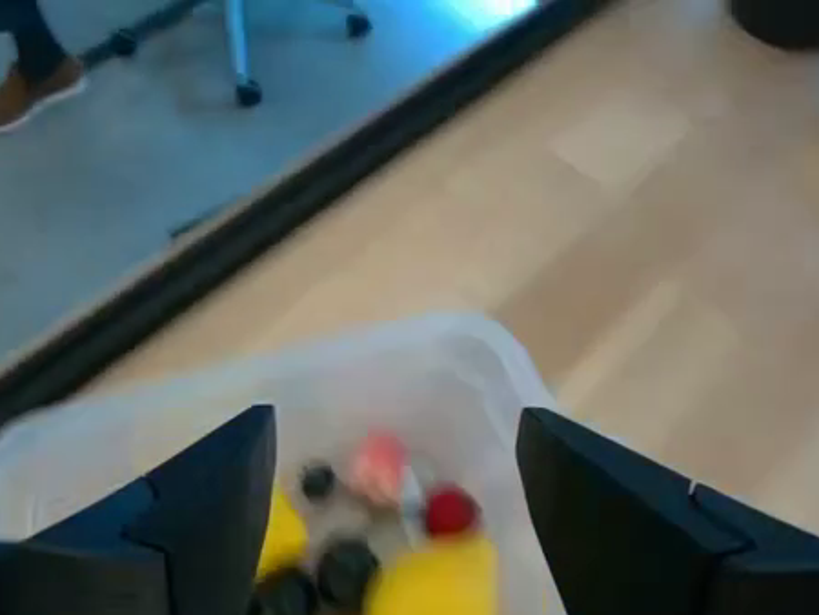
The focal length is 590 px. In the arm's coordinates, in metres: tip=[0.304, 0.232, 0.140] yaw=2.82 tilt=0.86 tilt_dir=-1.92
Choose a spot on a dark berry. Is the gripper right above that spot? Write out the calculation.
Dark berry: at (348, 564)
Where the gripper would land: (359, 548)
Gap right in the picture ≈ -0.004 m
Gap up in the picture ≈ -0.006 m
Picture right, in the arm's axes = (cos(yaw), sin(yaw)) = (cos(2.82), sin(2.82)) = (-0.949, 0.316)
Picture up, in the arm's axes = (-sin(yaw), cos(yaw)) = (-0.316, -0.949)
Move = gap right × picture right + gap up × picture up = -0.004 × (-0.949, 0.316) + (-0.006) × (-0.316, -0.949) = (0.006, 0.004) m
Target = tip + move = (0.304, 0.232) + (0.006, 0.004) = (0.310, 0.236) m
Distance to move = √(0.006² + 0.004²) = 0.007 m
Lined up (within 0.02 m)? 0.007 < 0.02, so yes
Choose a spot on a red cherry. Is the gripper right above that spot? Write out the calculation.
Red cherry: at (450, 512)
Where the gripper would land: (359, 548)
Gap right in the picture ≈ 0.038 m
Gap up in the picture ≈ 0.017 m
Picture right, in the arm's axes = (cos(yaw), sin(yaw)) = (cos(2.82), sin(2.82)) = (-0.949, 0.316)
Picture up, in the arm's axes = (-sin(yaw), cos(yaw)) = (-0.316, -0.949)
Move = gap right × picture right + gap up × picture up = 0.038 × (-0.949, 0.316) + 0.017 × (-0.316, -0.949) = (-0.041, -0.004) m
Target = tip + move = (0.304, 0.232) + (-0.041, -0.004) = (0.263, 0.228) m
Distance to move = √((-0.041)² + (-0.004)²) = 0.041 m
Lined up (within 0.02 m)? 0.041 ≥ 0.02, so no
